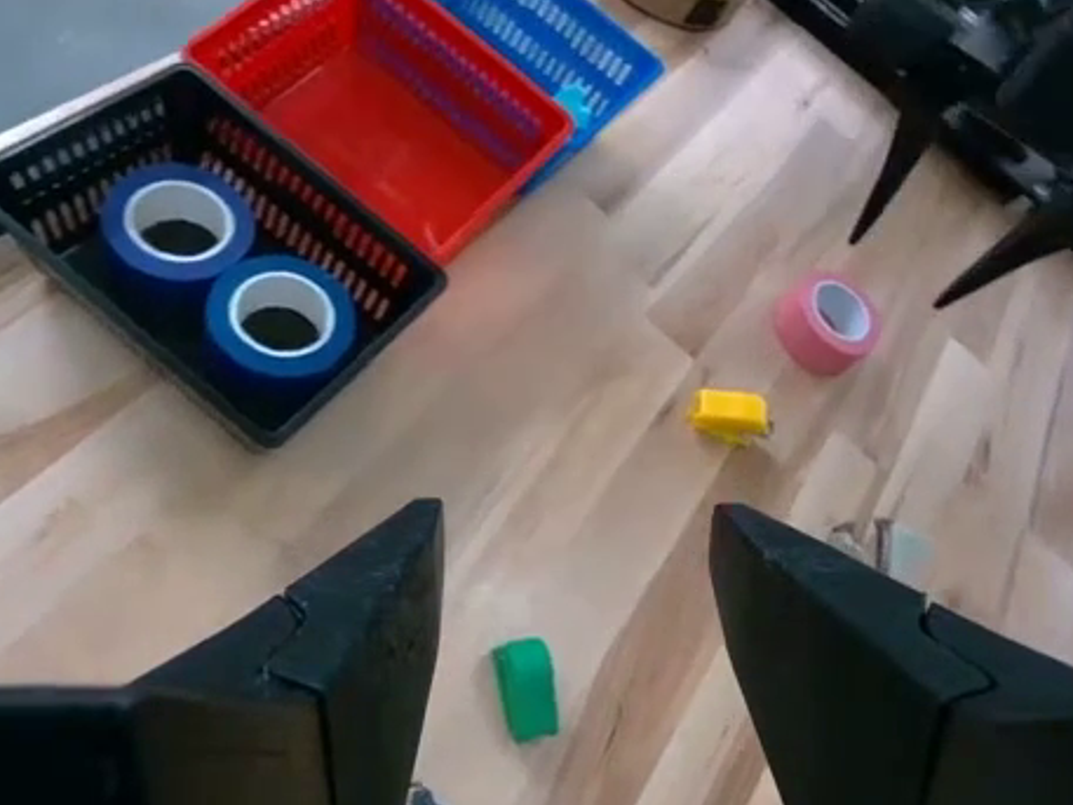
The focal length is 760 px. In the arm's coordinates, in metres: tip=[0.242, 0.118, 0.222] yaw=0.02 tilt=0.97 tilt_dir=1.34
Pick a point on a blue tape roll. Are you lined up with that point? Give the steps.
Blue tape roll: pixel (275, 280)
Spot straight below the gripper: (343, 774)
Offset right in the image ~ -0.060 m
Offset up in the image ~ 0.191 m
Image right, in the arm's axes = (cos(yaw), sin(yaw)) = (cos(0.02), sin(0.02)) = (1.000, 0.020)
Image up, in the arm's axes = (-sin(yaw), cos(yaw)) = (-0.020, 1.000)
Move = offset right * image right + offset up * image up = -0.060 * (1.000, 0.020) + 0.191 * (-0.020, 1.000) = (-0.064, 0.190) m
New position = tip + move = (0.242, 0.118) + (-0.064, 0.190) = (0.178, 0.308) m
Distance to move = sqrt((-0.064)**2 + 0.190**2) = 0.200 m
Lined up (within 0.02 m)? 0.200 >= 0.02, so no
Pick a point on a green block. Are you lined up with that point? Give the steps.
Green block: pixel (520, 658)
Spot straight below the gripper: (343, 774)
Offset right in the image ~ 0.062 m
Offset up in the image ~ 0.043 m
Image right, in the arm's axes = (cos(yaw), sin(yaw)) = (cos(0.02), sin(0.02)) = (1.000, 0.020)
Image up, in the arm's axes = (-sin(yaw), cos(yaw)) = (-0.020, 1.000)
Move = offset right * image right + offset up * image up = 0.062 * (1.000, 0.020) + 0.043 * (-0.020, 1.000) = (0.061, 0.044) m
New position = tip + move = (0.242, 0.118) + (0.061, 0.044) = (0.303, 0.162) m
Distance to move = sqrt(0.061**2 + 0.044**2) = 0.075 m
Lined up (within 0.02 m)? 0.075 >= 0.02, so no
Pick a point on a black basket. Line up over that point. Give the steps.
Black basket: pixel (170, 120)
Spot straight below the gripper: (343, 774)
Offset right in the image ~ -0.119 m
Offset up in the image ~ 0.255 m
Image right, in the arm's axes = (cos(yaw), sin(yaw)) = (cos(0.02), sin(0.02)) = (1.000, 0.020)
Image up, in the arm's axes = (-sin(yaw), cos(yaw)) = (-0.020, 1.000)
Move = offset right * image right + offset up * image up = -0.119 * (1.000, 0.020) + 0.255 * (-0.020, 1.000) = (-0.124, 0.253) m
New position = tip + move = (0.242, 0.118) + (-0.124, 0.253) = (0.118, 0.371) m
Distance to move = sqrt((-0.124)**2 + 0.253**2) = 0.282 m
Lined up before the move (within 0.02 m)? 0.282 >= 0.02, so no
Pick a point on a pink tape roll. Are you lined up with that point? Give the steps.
Pink tape roll: pixel (827, 327)
Spot straight below the gripper: (343, 774)
Offset right in the image ~ 0.248 m
Offset up in the image ~ 0.248 m
Image right, in the arm's axes = (cos(yaw), sin(yaw)) = (cos(0.02), sin(0.02)) = (1.000, 0.020)
Image up, in the arm's axes = (-sin(yaw), cos(yaw)) = (-0.020, 1.000)
Move = offset right * image right + offset up * image up = 0.248 * (1.000, 0.020) + 0.248 * (-0.020, 1.000) = (0.243, 0.253) m
New position = tip + move = (0.242, 0.118) + (0.243, 0.253) = (0.485, 0.371) m
Distance to move = sqrt(0.243**2 + 0.253**2) = 0.351 m
Lined up (within 0.02 m)? 0.351 >= 0.02, so no
